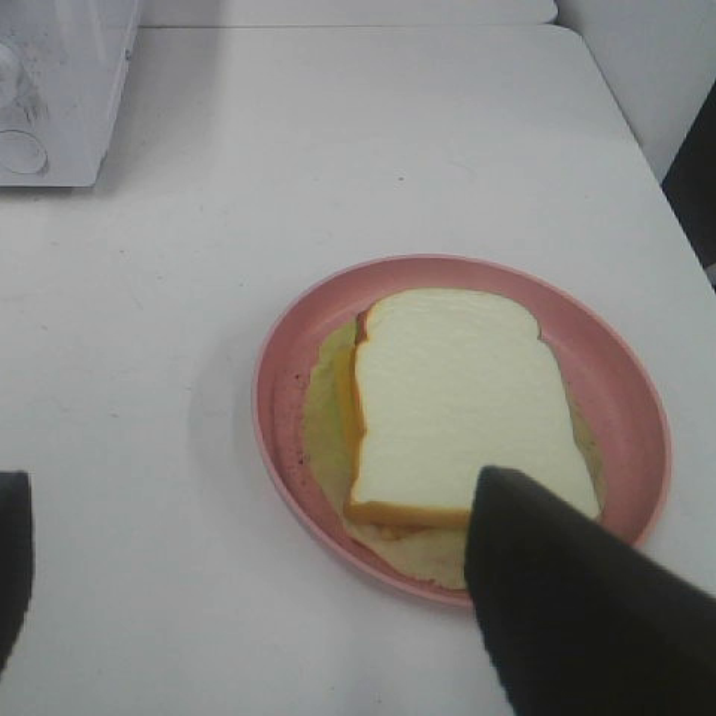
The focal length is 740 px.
**Report the microwave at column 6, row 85's offset above or below the gripper's aim line in the tool frame. (Unit: cm)**
4.9 centimeters up

**The round button at column 20, row 152: lateral and vertical shift needed to align the TCP? (Unit: cm)**
14.5 centimeters left, 0.4 centimeters up

**Is the microwave positioned to the left or right of the gripper in this frame?**
left

